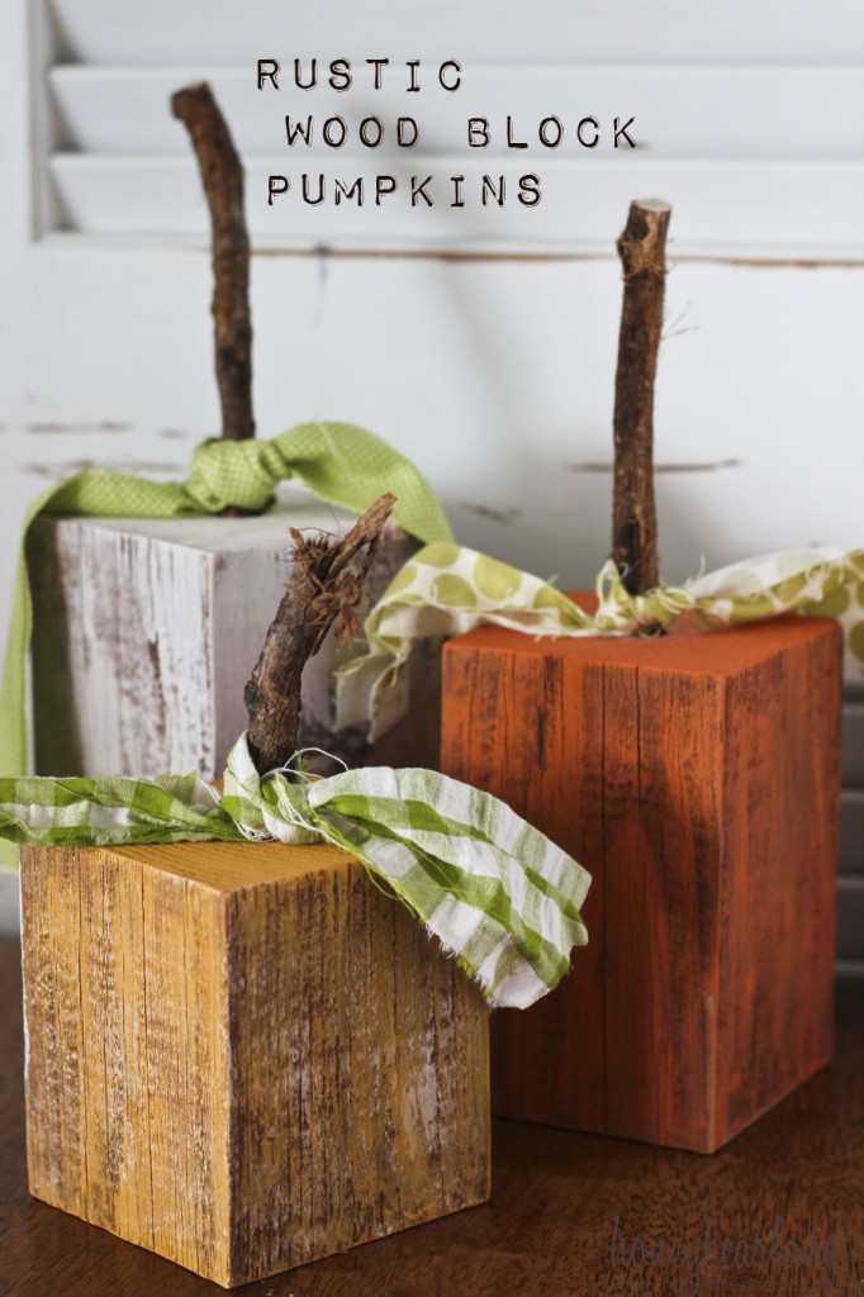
Seen from the camera, the yellow wood block at [245, 1054] lies at a depth of 0.685 m.
The physical width of the gray wood block at [184, 642] comes out to 0.079 m.
The object referred to as the gray wood block at [184, 642] is roughly 0.125 m long.
In camera coordinates, the gray wood block at [184, 642] has a depth of 0.820 m.
